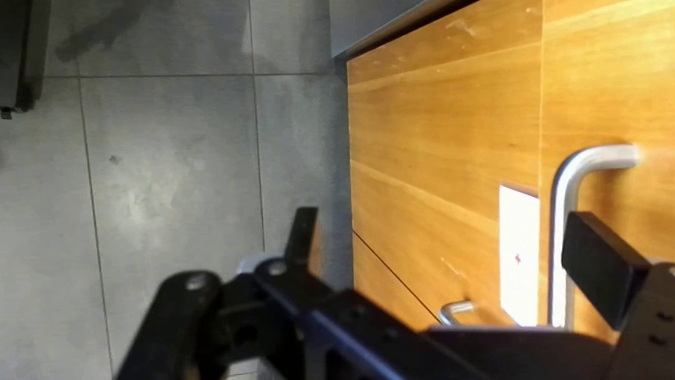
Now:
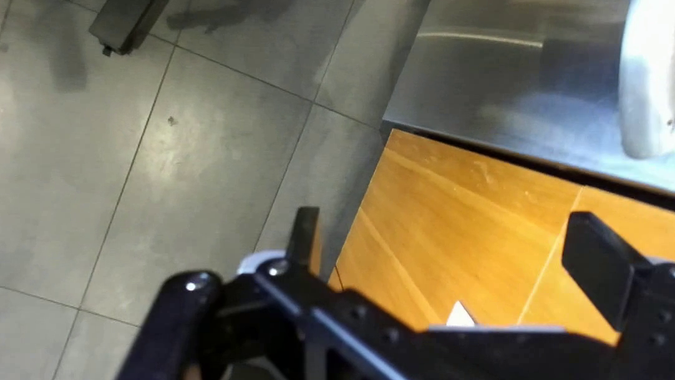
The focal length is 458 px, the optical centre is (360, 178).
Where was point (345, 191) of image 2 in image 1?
[329, 153]
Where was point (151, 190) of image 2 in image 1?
[128, 240]
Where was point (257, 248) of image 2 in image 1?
[266, 250]
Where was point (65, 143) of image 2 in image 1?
[13, 232]
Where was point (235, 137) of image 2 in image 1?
[189, 147]
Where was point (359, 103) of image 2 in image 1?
[300, 54]
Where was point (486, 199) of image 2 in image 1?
[481, 53]
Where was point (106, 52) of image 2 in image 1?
[5, 116]
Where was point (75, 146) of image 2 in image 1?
[26, 230]
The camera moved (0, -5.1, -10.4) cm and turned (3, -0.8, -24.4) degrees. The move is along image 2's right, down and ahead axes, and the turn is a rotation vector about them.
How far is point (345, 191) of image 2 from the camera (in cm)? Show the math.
In image 1: (329, 153)
Lens distortion: small
Corrected for the turn = (329, 153) rotated by (-3, 0.8, 24.4) degrees = (343, 167)
Shift in y = 167 − 191 = -24 px
Pixels from centre = 167 − 178 = -11 px
Depth = (focal length × move down − pixels from centre × move ahead) ÷ shift = (458 × (-5.1) − (-11) × (-10.4)) ÷ (-24) = (-2335.8 − 114.4) ÷ (-24) = -2450.2 ÷ (-24) = 102.1 cm
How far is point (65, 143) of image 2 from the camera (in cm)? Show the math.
In image 1: (13, 232)
Lens distortion: small
Corrected for the turn = (13, 232) rotated by (-3, 0.8, 24.4) degrees = (27, 109)
Shift in x = 27 − 65 = -38 px
Pixels from centre = 27 − 360 = -333 px
Depth = (focal length × move right − pixels from centre × move ahead) ÷ shift = (458 × 0 − (-333) × (-10.4)) ÷ (-38) = (0 − 3463.2) ÷ (-38) = -3463.2 ÷ (-38) = 91.1 cm
